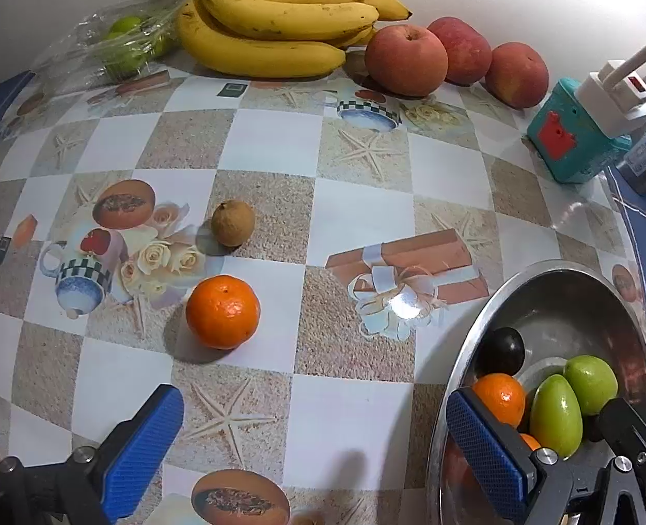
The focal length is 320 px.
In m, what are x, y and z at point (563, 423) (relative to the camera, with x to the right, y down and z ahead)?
(0.142, 0.088, 0.127)

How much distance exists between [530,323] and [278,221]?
0.179 m

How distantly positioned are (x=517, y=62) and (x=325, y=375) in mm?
350

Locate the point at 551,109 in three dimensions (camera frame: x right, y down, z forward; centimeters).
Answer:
(21.5, -15.0, 21.7)

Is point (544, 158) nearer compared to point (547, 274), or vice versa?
point (547, 274)

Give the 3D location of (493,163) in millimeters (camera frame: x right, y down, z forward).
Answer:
(144, -87, 233)

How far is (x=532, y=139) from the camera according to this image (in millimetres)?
258

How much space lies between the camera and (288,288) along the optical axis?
176 mm

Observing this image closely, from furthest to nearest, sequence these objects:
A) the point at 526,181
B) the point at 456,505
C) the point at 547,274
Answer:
the point at 526,181 > the point at 547,274 > the point at 456,505

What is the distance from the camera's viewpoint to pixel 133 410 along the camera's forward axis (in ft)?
0.457

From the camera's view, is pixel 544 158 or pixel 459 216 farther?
pixel 544 158

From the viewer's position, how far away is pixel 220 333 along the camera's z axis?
0.139 meters

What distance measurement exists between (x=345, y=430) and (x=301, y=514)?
54 mm

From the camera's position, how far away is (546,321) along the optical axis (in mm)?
181

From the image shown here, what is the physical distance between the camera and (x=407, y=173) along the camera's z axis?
0.215 meters

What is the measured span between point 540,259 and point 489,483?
190 mm

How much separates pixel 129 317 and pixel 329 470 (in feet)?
0.467

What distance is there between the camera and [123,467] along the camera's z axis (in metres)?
0.057

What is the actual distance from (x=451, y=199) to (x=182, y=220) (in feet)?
0.598

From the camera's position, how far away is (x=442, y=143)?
0.762ft

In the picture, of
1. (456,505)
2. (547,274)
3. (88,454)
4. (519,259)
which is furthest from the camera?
(519,259)

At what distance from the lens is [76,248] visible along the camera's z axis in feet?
0.562

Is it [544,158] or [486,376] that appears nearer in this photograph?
[486,376]
